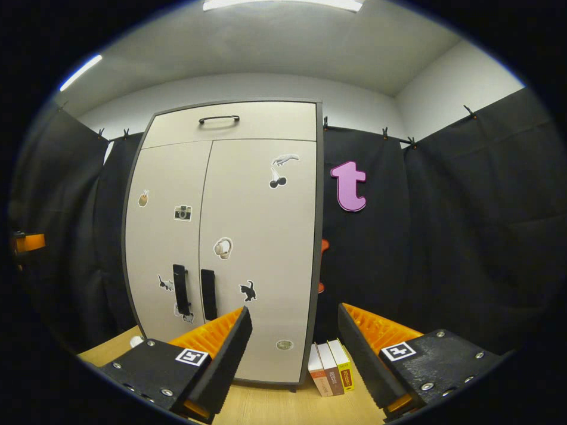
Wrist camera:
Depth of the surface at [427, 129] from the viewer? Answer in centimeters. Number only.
130.8
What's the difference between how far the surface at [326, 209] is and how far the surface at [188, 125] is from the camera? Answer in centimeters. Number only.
37.6
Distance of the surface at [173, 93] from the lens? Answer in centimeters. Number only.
161.7
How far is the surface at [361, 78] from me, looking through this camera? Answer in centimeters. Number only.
169.8
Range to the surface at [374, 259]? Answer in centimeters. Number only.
81.6
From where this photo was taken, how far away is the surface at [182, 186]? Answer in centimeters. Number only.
43.7
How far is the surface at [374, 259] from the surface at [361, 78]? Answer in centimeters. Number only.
241.1
